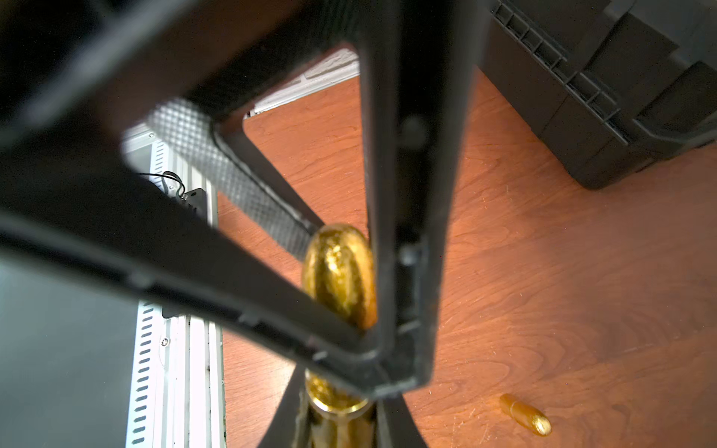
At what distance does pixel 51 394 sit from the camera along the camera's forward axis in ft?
1.192

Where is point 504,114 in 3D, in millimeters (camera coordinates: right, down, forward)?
(248, -156, 395)

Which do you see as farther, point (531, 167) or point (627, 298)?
point (531, 167)

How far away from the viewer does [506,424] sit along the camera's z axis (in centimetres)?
26.3

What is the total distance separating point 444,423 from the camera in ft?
0.895

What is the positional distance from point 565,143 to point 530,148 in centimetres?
4.2

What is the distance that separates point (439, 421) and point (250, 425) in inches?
8.83

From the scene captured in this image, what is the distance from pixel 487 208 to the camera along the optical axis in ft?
1.140

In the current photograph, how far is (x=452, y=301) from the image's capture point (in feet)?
1.031

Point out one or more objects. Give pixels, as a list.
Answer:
- gold lipstick (338, 271)

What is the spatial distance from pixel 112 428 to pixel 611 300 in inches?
25.09

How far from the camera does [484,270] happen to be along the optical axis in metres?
0.320

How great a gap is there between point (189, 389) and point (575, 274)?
50.7 cm

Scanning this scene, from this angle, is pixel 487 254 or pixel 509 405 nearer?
pixel 509 405

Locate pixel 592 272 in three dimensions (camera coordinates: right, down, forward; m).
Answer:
(0.291, 0.058, 0.298)

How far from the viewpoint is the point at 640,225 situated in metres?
0.306

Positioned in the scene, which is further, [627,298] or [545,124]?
[545,124]

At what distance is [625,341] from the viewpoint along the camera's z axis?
0.269 meters
